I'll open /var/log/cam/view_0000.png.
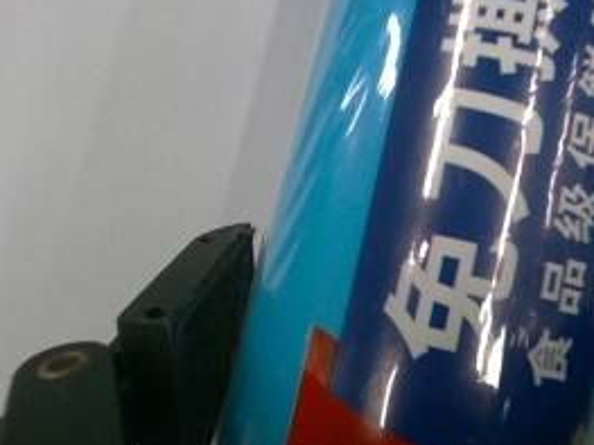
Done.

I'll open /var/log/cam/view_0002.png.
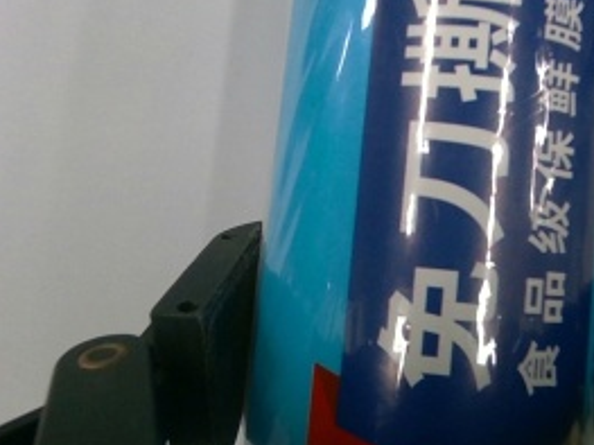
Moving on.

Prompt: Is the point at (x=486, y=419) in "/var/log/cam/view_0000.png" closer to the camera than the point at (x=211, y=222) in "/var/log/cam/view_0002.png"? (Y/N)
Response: Y

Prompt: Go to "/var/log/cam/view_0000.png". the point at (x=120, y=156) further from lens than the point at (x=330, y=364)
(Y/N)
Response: Y

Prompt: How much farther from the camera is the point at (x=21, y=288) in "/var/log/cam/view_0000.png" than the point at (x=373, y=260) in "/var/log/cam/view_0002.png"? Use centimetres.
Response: 7.7 cm

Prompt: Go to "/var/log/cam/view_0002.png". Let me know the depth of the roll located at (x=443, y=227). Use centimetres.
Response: 6.0 cm

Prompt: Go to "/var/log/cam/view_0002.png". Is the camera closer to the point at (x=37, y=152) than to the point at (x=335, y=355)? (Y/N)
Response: N

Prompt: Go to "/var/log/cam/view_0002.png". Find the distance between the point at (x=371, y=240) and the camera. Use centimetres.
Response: 6.3 cm

